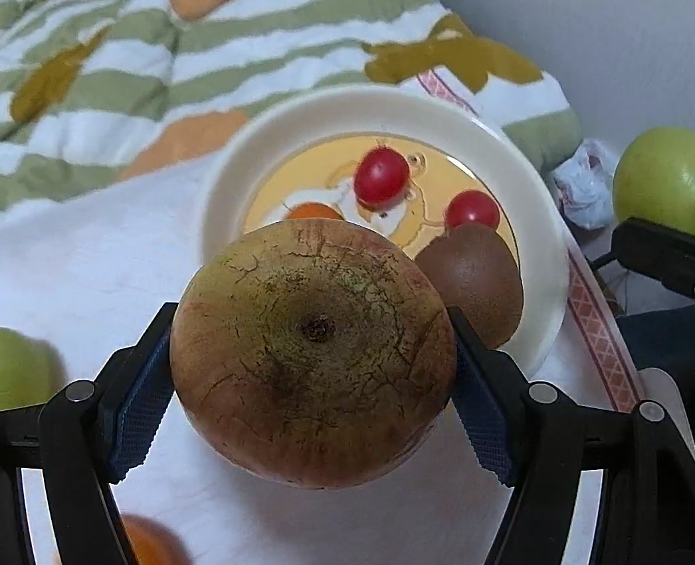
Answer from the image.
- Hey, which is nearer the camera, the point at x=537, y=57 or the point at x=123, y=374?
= point at x=123, y=374
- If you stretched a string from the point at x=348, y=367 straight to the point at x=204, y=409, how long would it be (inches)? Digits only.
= 1.3
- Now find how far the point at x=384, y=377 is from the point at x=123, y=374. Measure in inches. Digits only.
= 2.2
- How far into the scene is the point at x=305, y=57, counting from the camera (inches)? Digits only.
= 18.5
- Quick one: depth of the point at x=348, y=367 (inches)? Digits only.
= 3.2
